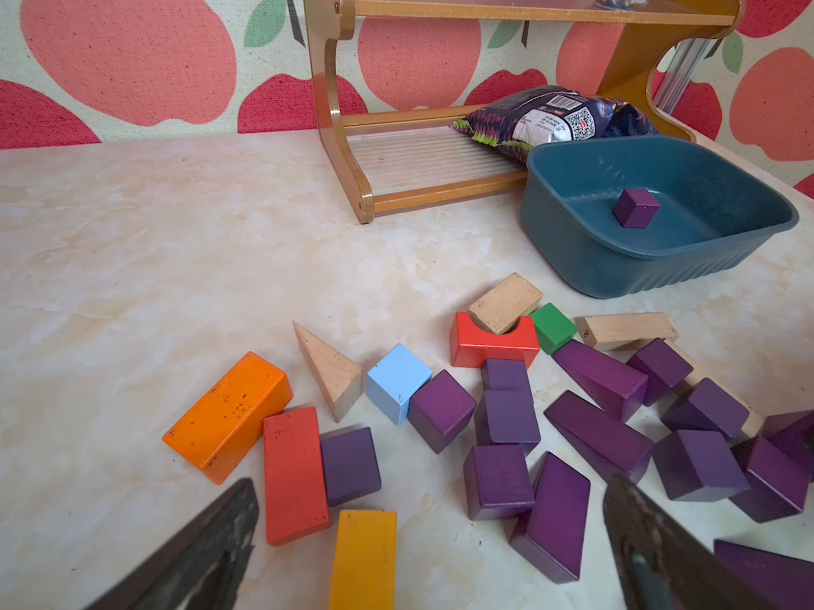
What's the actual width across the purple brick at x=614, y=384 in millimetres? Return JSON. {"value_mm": 31}
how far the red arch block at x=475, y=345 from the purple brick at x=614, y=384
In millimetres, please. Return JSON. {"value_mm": 98}
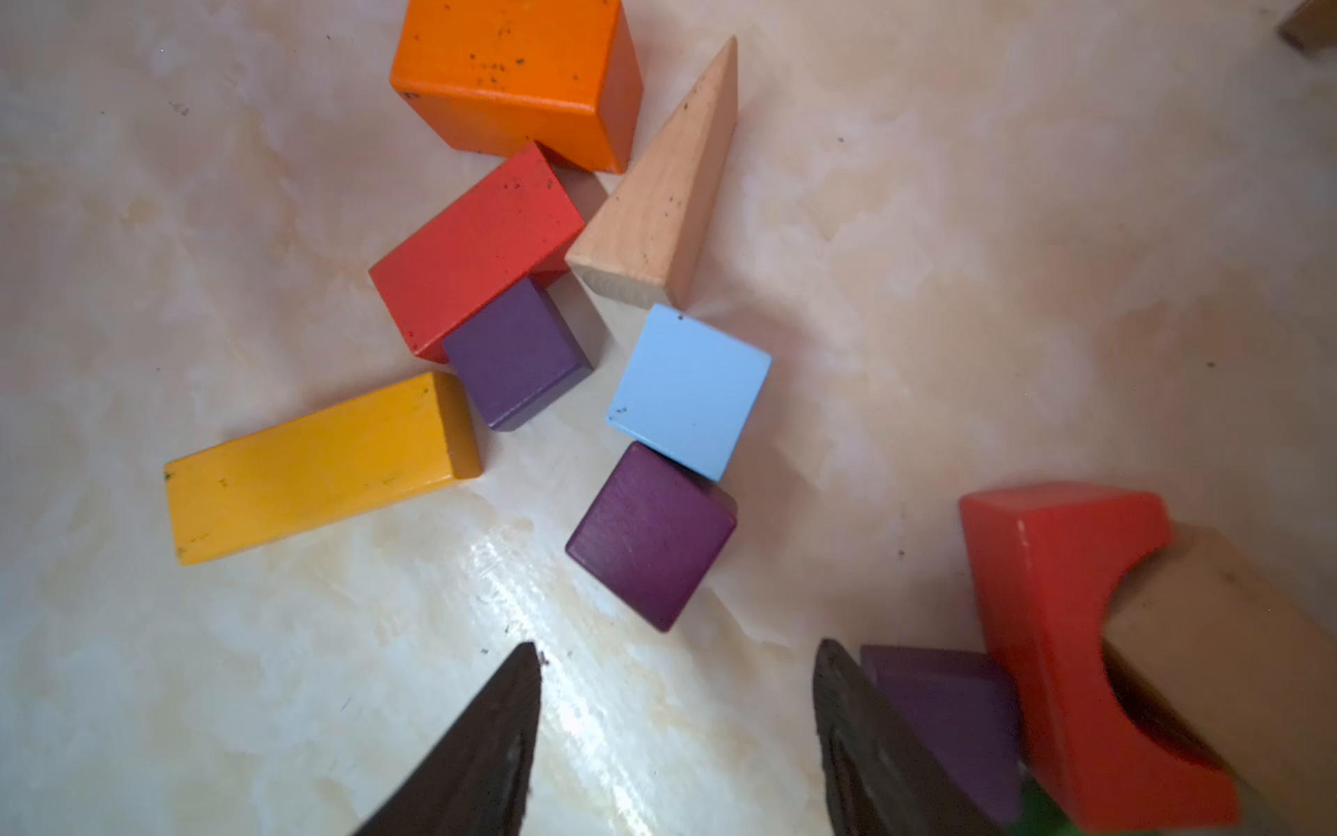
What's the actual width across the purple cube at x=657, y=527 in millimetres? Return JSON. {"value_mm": 29}
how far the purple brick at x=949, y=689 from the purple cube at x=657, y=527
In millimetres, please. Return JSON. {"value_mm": 75}
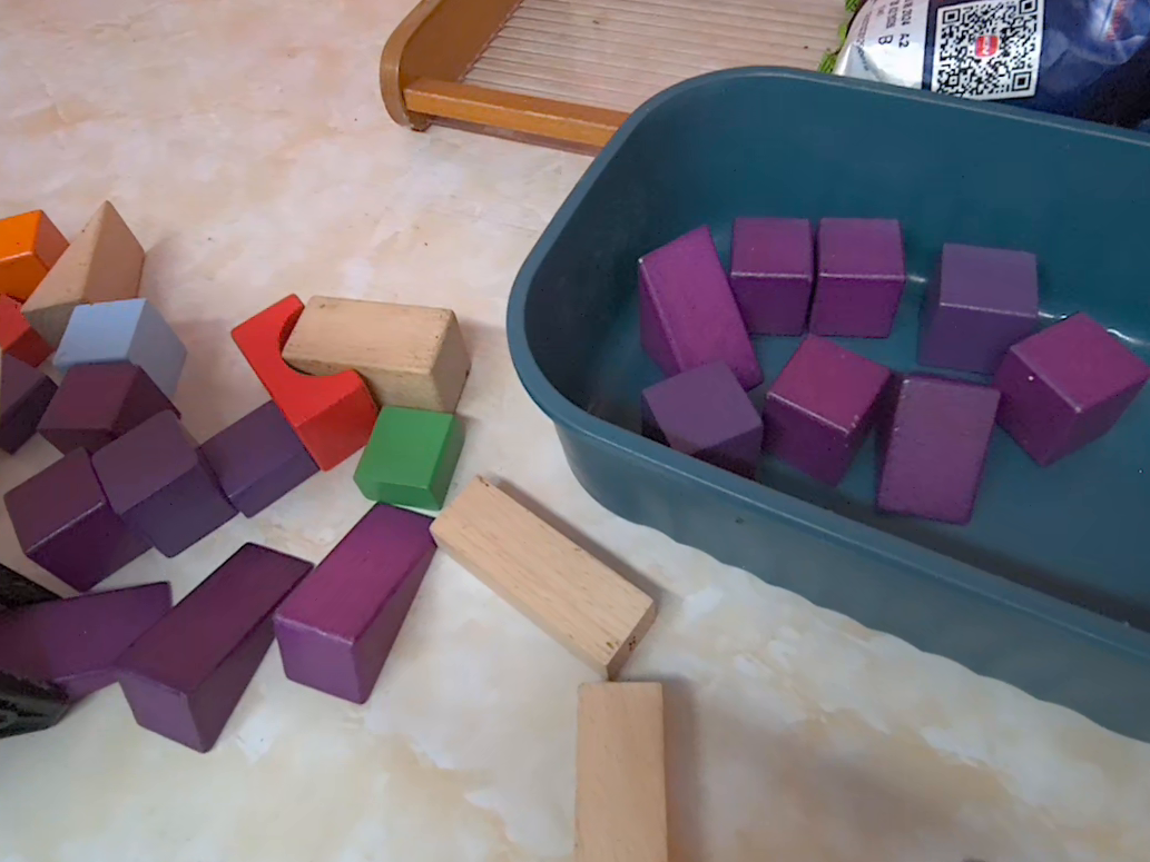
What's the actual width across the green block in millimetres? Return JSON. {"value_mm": 33}
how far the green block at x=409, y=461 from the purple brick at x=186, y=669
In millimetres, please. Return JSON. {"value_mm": 92}
